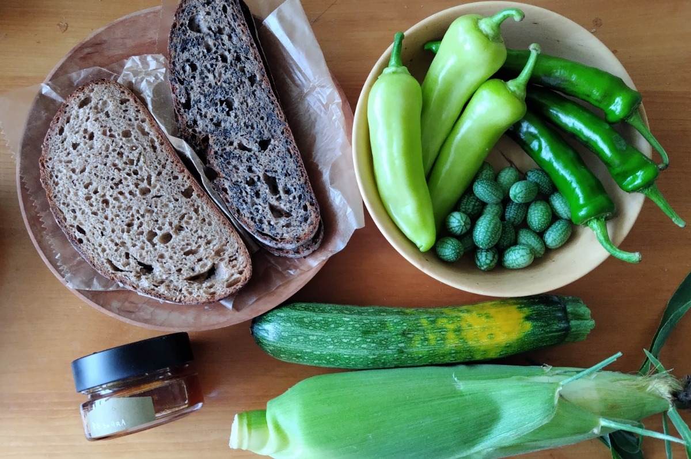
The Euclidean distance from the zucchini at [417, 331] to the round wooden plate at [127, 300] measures 0.175 m.
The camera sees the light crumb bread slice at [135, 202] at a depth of 0.381 m.
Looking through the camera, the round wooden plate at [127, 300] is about 0.377 m away.
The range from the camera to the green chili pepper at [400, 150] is 0.346 m.
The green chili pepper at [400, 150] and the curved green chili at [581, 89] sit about 0.109 m from each other.
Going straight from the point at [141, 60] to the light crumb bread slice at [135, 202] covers 0.088 m.
